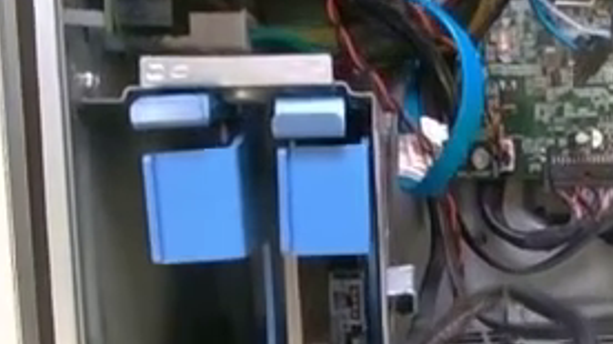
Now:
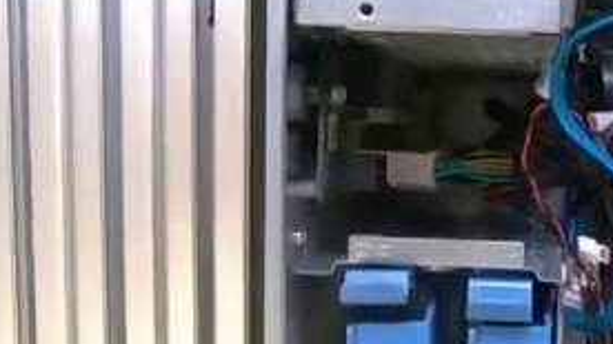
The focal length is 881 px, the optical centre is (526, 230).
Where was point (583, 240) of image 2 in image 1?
[424, 121]
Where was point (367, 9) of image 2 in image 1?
out of view
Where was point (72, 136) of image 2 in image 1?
out of view
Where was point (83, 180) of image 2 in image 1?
out of view
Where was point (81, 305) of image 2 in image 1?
out of view
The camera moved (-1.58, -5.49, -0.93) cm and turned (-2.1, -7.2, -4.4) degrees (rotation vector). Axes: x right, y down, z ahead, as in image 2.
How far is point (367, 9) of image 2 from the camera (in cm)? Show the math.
Same point in image 1: out of view, so can't triangulate
Depth ≈ 20.5 cm
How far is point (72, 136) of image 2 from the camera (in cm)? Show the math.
Same point in image 1: out of view, so can't triangulate
Depth ≈ 37.2 cm
